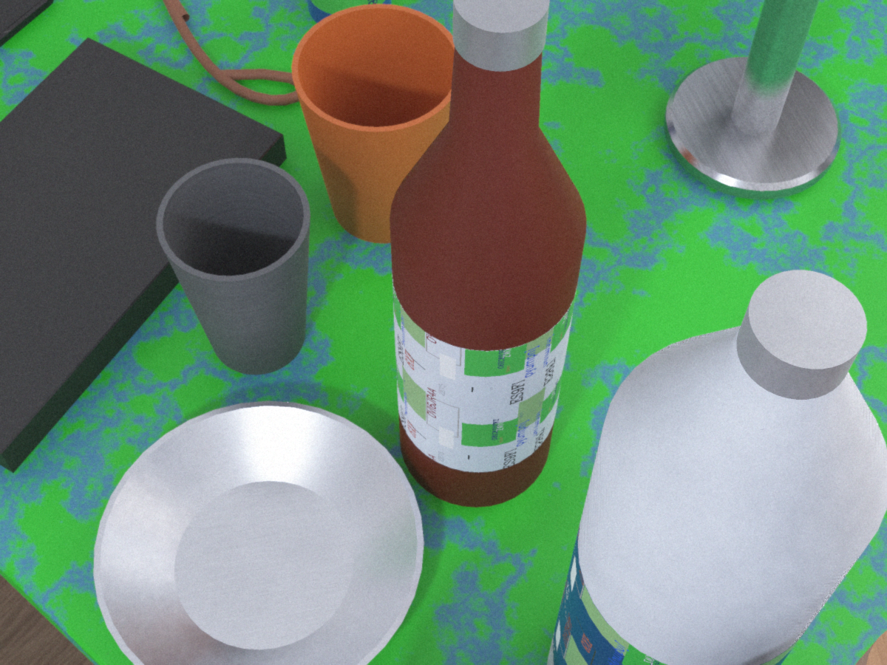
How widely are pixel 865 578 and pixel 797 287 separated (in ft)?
1.09

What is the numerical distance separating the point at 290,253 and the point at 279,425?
0.10 m

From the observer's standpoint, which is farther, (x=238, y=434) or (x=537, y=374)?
(x=238, y=434)

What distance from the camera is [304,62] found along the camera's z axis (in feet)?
2.17

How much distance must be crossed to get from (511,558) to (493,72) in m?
0.29

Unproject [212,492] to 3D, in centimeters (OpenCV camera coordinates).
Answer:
(-11.3, 7.8, 64.3)

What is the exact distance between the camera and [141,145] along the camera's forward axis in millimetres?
734

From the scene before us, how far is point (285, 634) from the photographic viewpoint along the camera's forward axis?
60.7cm

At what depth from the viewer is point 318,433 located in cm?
64.5

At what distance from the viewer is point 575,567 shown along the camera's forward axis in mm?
477

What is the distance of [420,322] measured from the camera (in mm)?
519

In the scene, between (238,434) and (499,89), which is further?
(238,434)

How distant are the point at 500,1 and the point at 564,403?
1.002 ft

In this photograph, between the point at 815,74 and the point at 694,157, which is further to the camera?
the point at 815,74

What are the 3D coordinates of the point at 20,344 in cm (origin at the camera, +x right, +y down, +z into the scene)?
(-21.4, 0.6, 66.6)

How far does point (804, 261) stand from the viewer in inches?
28.49

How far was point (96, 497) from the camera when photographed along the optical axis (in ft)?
2.12
